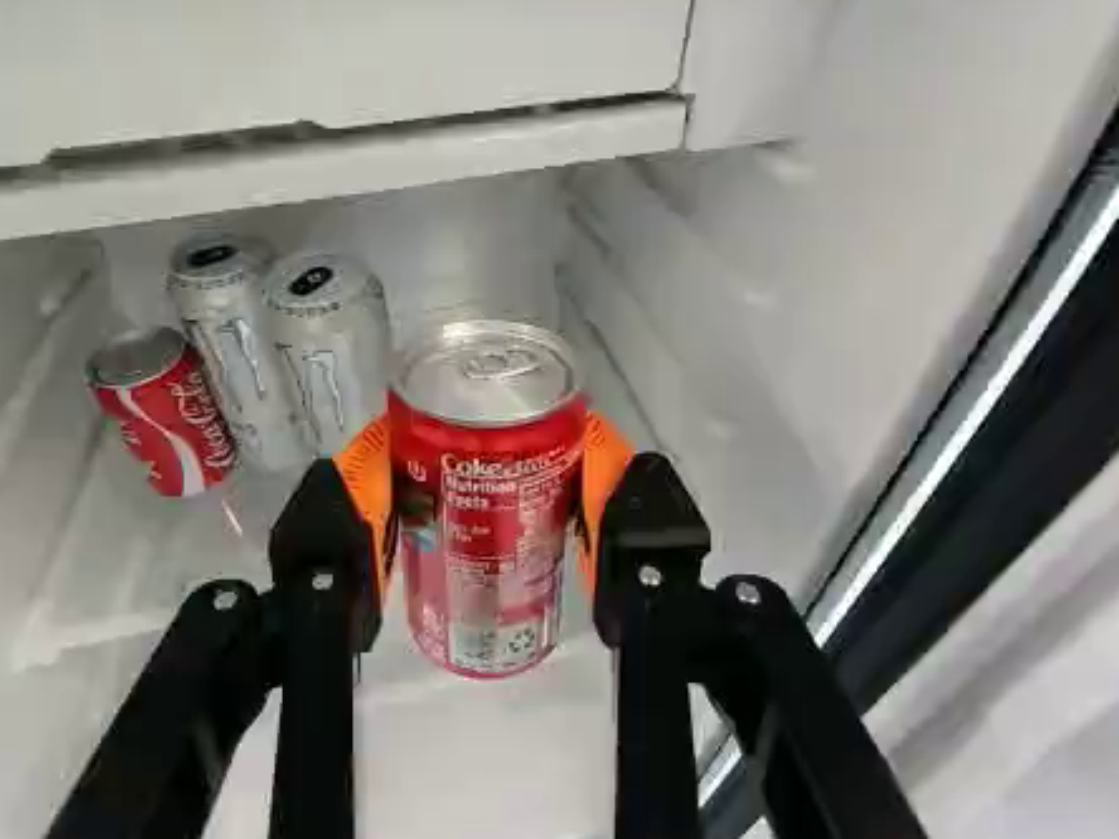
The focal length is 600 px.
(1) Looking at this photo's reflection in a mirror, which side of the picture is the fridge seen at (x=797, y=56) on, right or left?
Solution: Left
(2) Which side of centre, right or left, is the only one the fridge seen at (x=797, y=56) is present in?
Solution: Right
